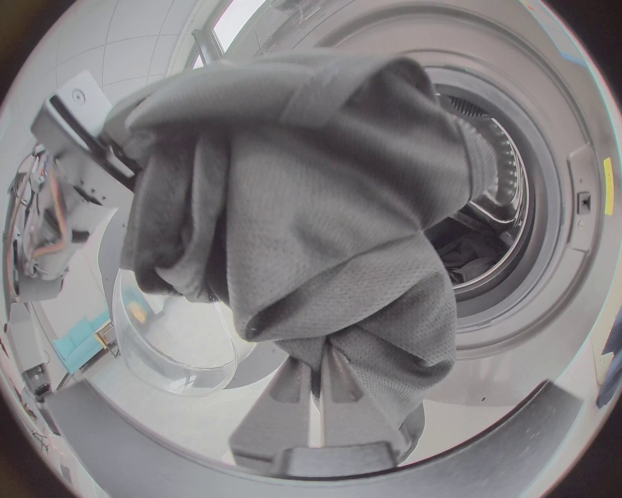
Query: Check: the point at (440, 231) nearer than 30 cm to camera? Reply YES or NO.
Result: NO
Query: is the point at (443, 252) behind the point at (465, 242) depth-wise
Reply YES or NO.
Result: YES
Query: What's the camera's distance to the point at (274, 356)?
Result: 29.8 cm
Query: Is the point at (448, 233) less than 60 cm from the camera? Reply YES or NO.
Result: YES
